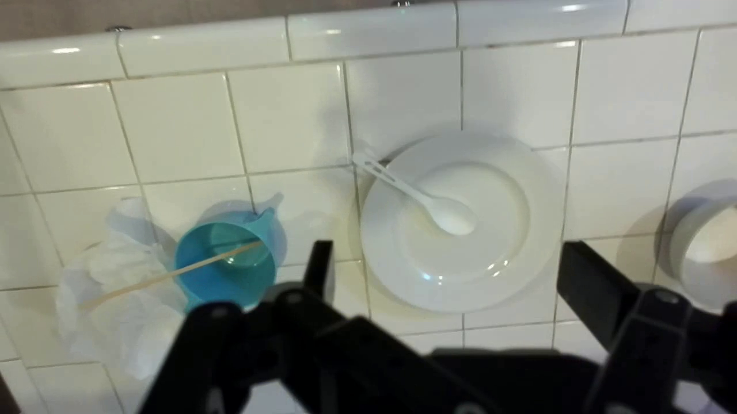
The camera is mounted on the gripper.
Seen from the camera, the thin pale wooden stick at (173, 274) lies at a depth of 397 mm.
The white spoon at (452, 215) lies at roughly 439 mm from the camera.
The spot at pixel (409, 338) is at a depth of 518 mm.
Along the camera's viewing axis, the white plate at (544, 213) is 442 mm out.
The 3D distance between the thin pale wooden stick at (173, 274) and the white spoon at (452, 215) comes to 280 mm.
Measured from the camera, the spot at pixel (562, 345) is 525 mm away.
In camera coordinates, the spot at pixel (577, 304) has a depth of 147 mm.
